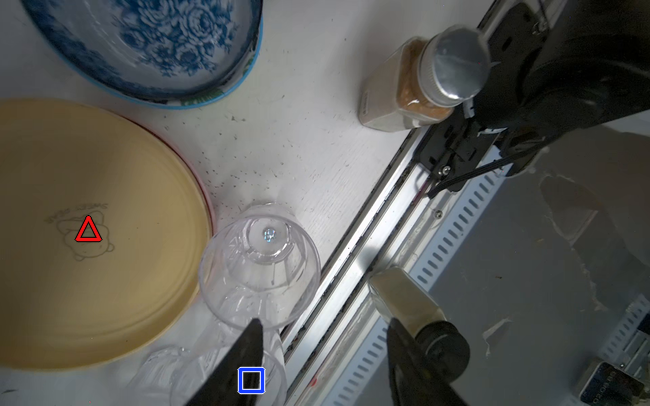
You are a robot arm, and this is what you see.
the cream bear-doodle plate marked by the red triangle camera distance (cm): 19.5
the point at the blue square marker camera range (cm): 8.1
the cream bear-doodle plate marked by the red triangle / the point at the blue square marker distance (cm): 21.3
